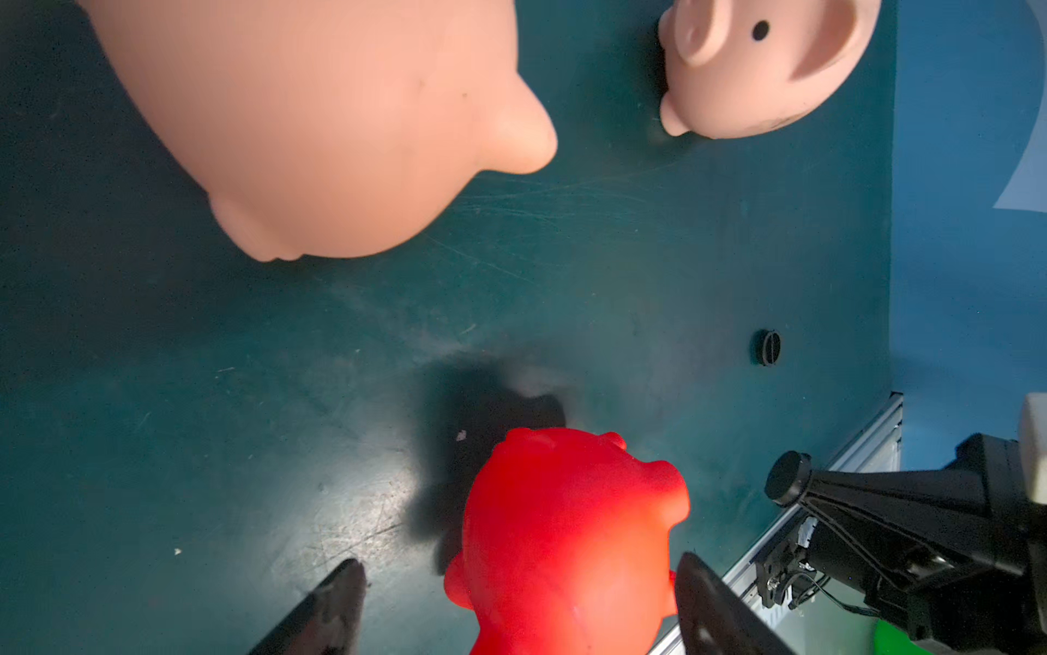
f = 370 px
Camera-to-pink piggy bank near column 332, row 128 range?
0.09 meters

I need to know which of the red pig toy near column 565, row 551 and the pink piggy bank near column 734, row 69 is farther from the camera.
The pink piggy bank

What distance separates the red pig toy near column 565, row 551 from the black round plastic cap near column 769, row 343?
0.32 meters

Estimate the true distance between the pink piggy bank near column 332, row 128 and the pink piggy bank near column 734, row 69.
0.22 meters

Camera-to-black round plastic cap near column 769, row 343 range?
0.36 meters

